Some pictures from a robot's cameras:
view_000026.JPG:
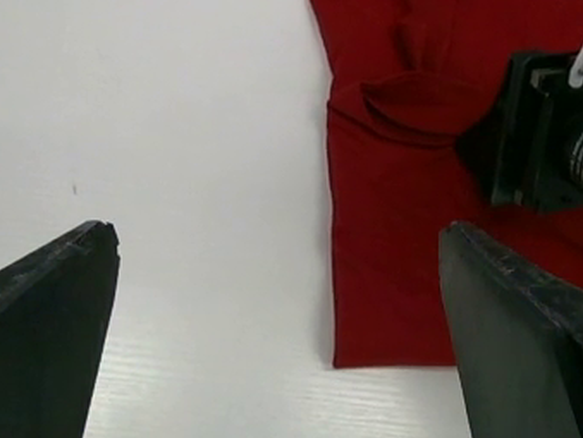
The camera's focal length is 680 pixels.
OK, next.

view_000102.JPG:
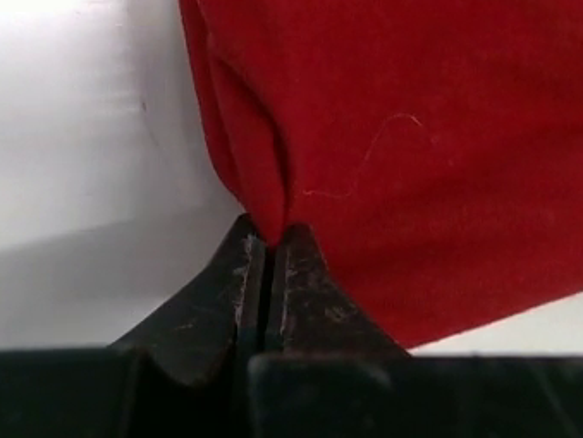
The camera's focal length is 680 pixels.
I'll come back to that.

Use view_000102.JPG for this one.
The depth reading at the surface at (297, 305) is 9.6 centimetres.
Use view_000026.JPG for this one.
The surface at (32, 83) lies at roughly 44.8 centimetres from the camera.
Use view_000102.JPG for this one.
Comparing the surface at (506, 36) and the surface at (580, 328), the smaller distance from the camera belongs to the surface at (506, 36).
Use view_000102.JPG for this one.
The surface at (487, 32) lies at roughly 17.9 centimetres from the camera.
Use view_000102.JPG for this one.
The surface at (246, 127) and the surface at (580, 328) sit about 16.7 centimetres from each other.
